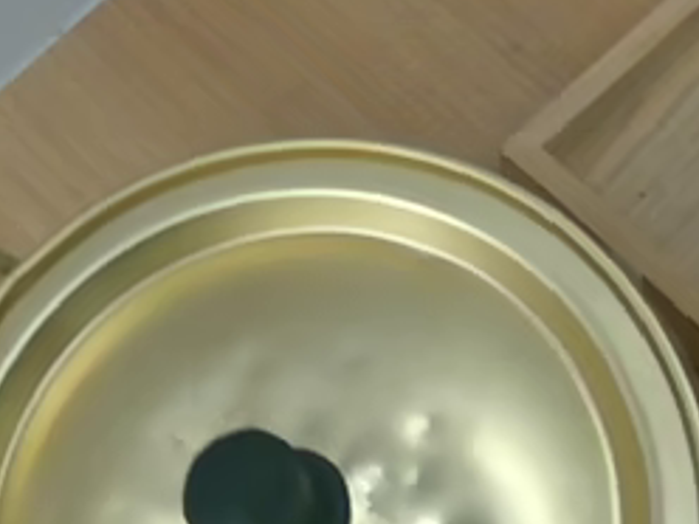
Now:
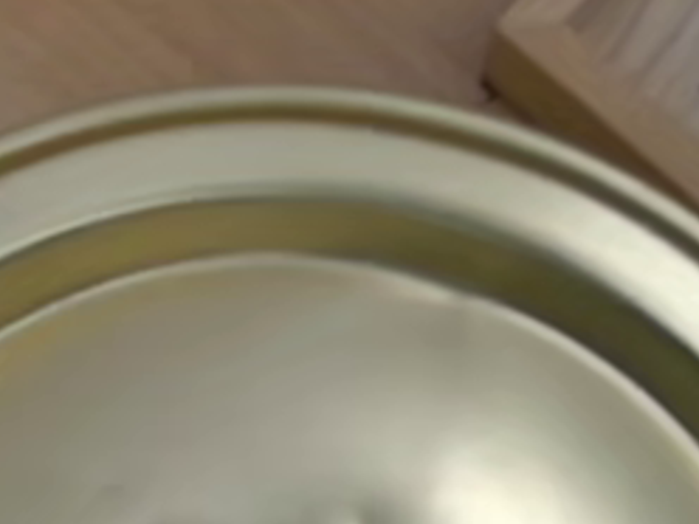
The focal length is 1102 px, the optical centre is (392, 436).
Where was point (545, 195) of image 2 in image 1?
[470, 199]
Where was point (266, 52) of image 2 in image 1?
hidden
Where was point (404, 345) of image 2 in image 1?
[394, 284]
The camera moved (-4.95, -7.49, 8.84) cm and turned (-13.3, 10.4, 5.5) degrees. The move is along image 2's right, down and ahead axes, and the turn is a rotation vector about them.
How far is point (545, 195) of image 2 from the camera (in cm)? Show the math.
Match in image 1: (470, 199)
Lens distortion: small
With the camera's turn undone = (470, 199) rotated by (13.3, -10.4, -5.5) degrees = (228, -88)
Disparity in x = 228 - 545 = -317 px
Pixels from centre = 228 - 392 = -164 px
Depth = (focal length · move right - pixels from centre · move ahead) / disparity = (1102 · (-4.95) - (-164) · 8.84) / (-317) = (-5454.9 - (-1449.76)) / (-317) = -4005.14 / (-317) = 12.6 cm
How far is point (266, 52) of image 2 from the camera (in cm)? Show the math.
Match in image 1: hidden, so can't triangulate
Estimated depth ≈ 20.1 cm
